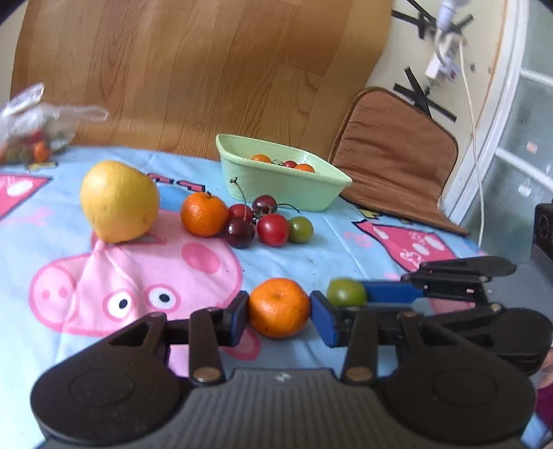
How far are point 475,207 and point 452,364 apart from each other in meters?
0.746

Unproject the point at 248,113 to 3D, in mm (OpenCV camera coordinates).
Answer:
(-64, -230, 434)

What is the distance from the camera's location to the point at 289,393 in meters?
0.053

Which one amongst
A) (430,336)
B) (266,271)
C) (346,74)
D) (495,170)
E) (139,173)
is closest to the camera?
(430,336)

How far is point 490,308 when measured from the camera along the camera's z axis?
112mm

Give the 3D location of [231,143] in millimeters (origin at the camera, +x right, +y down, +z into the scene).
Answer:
(-85, -154, 397)

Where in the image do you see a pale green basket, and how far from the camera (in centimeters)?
(283, 173), 27.9 centimeters

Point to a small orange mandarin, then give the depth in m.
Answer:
[279,307], 0.134 m

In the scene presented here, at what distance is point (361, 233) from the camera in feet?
1.046

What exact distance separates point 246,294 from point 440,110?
0.650 m

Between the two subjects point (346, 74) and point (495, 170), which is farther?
point (495, 170)

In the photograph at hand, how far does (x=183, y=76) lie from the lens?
0.358 metres

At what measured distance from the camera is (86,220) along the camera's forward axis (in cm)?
18.0

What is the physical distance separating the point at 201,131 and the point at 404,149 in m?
0.441

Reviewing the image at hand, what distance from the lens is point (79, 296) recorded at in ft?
0.400

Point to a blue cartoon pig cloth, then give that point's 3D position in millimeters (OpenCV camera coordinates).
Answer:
(138,276), at (-99, 27, 156)

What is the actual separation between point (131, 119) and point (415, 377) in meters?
0.519

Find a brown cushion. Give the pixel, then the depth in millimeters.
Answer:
[394,152], 523 millimeters

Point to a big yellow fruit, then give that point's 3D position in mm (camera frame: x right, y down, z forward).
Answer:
(119, 201), at (-105, -23, 141)

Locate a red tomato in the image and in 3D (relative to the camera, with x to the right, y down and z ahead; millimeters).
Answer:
(273, 230), at (-8, -6, 224)

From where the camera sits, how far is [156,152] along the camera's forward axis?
37.3 centimetres

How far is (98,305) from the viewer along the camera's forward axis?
124 millimetres

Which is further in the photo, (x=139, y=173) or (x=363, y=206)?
(x=363, y=206)
